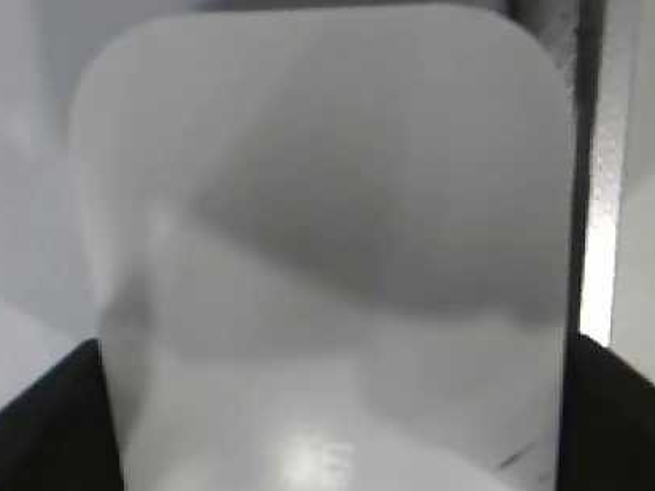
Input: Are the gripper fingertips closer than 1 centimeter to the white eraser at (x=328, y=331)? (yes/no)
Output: no
